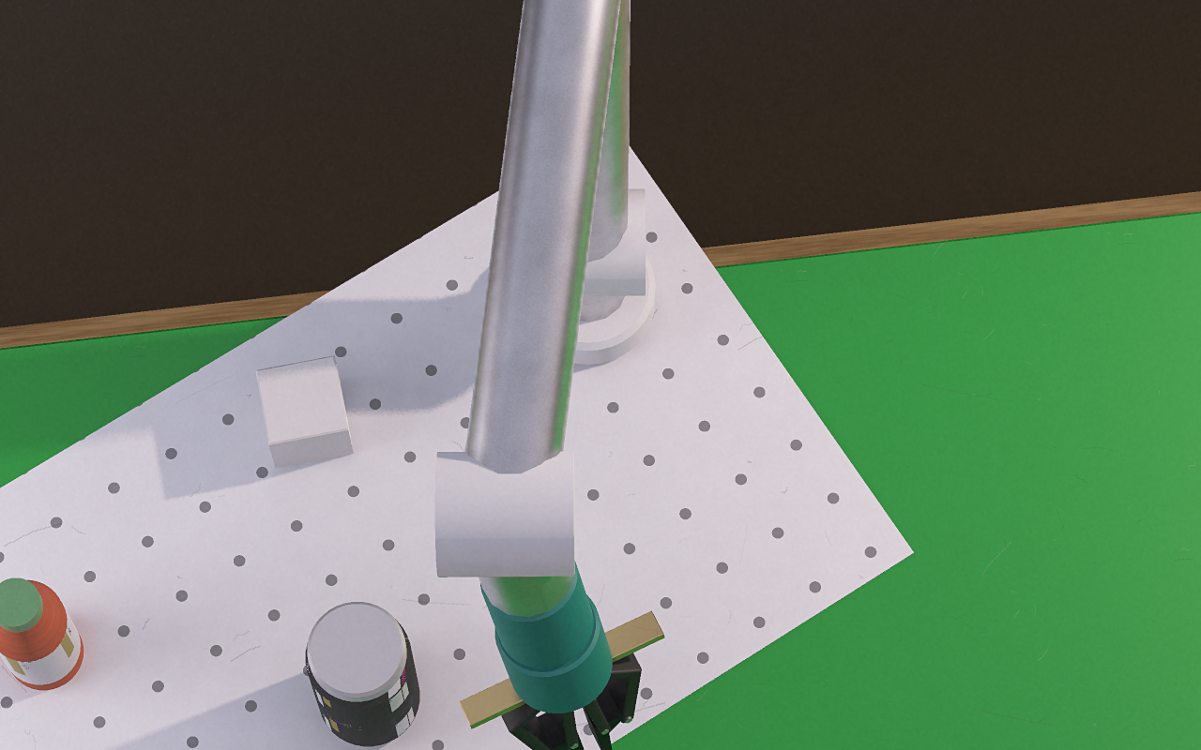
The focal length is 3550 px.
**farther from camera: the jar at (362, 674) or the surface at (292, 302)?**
The surface at (292, 302)

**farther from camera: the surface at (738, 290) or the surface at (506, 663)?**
The surface at (738, 290)

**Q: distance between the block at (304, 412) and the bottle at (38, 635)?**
Roughly 0.22 m

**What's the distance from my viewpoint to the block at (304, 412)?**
Roughly 2.22 m

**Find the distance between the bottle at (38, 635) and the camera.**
Roughly 2.12 m

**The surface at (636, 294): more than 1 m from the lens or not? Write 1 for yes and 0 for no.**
1

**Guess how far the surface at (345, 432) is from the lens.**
Roughly 2.22 m

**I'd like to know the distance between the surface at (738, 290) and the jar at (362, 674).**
Roughly 0.39 m

